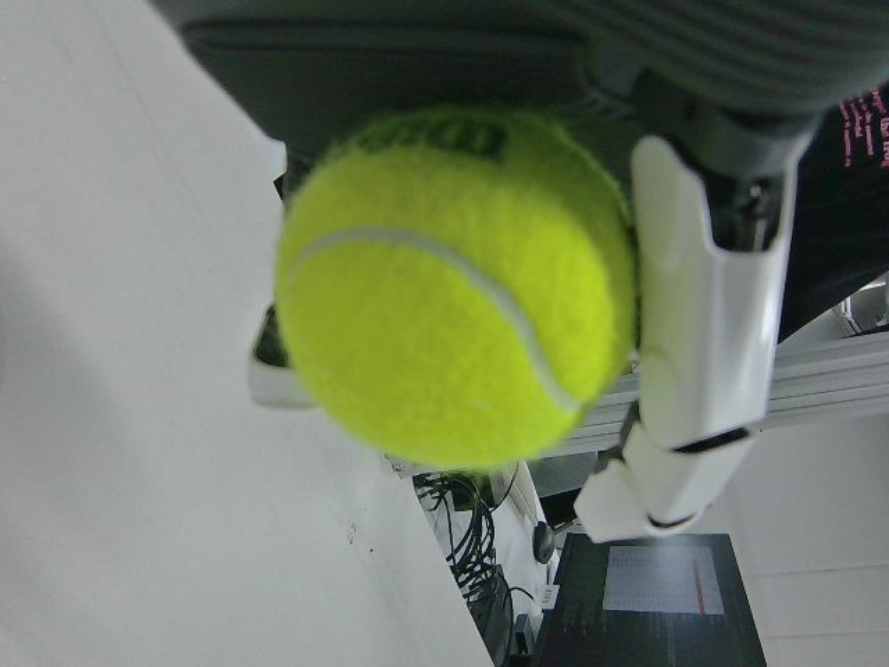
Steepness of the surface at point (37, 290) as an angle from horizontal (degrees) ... 0
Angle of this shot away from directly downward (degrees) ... 71
